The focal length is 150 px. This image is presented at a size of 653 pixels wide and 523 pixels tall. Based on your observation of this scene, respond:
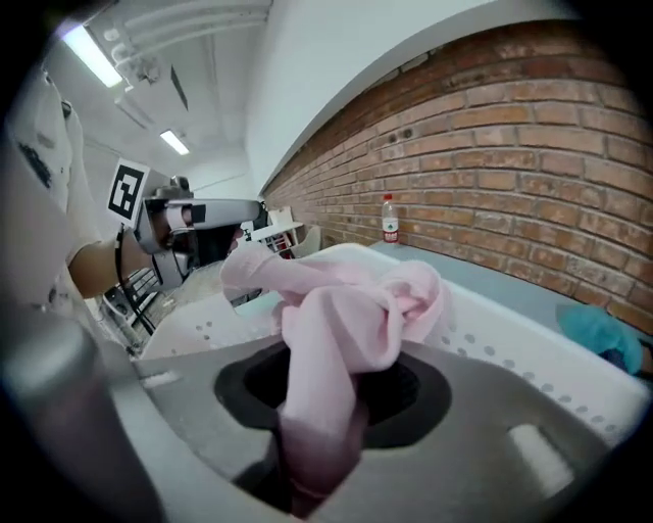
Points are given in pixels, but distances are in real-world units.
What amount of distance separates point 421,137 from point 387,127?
0.524 ft

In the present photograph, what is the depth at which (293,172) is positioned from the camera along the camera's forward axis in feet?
4.712

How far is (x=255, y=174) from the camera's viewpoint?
2.688m

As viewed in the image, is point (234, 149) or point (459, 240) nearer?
point (459, 240)

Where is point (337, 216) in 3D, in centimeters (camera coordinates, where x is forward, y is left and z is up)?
(105.7, -4.8, 28.9)

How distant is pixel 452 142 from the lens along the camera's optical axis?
32.4 centimetres

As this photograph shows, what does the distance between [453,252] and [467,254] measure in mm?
52

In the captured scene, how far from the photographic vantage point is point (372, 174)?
2.142 ft

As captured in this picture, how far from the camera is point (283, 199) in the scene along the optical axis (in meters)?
2.134

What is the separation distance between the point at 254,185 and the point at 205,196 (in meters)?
1.362

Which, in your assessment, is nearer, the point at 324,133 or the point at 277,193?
the point at 324,133

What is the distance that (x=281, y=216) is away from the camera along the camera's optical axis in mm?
1911

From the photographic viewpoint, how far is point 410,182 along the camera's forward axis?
0.511 meters

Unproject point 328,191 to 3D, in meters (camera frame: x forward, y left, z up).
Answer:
(1.033, 0.017, 0.462)

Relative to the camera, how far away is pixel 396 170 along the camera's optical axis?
54.0cm

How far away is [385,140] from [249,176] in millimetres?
4072

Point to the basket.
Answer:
(531, 359)

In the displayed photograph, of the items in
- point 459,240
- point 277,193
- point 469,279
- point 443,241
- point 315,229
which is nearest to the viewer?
point 469,279
